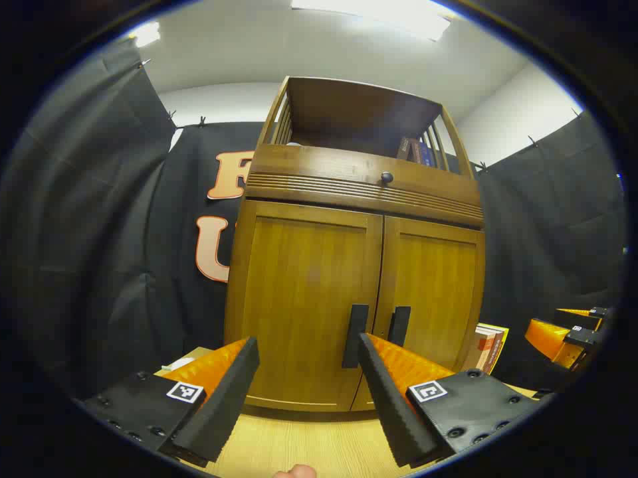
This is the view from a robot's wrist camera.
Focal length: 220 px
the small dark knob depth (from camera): 39.8 centimetres.
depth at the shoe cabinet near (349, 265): 38.9 centimetres.
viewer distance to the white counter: Not in frame.
